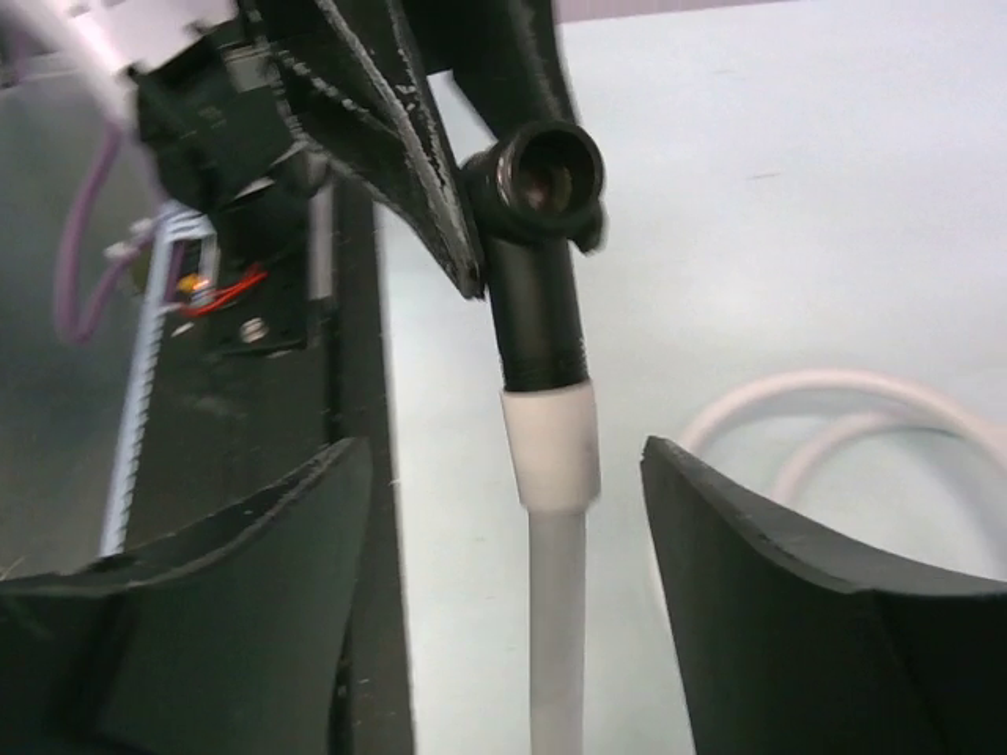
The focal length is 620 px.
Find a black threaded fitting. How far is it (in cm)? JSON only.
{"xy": [543, 175], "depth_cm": 12.6}
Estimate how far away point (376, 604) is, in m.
0.332
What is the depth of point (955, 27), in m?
0.598
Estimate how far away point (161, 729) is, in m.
0.065
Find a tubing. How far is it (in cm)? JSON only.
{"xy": [554, 631], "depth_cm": 14.9}
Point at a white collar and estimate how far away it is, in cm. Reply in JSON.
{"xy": [551, 442], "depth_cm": 14.0}
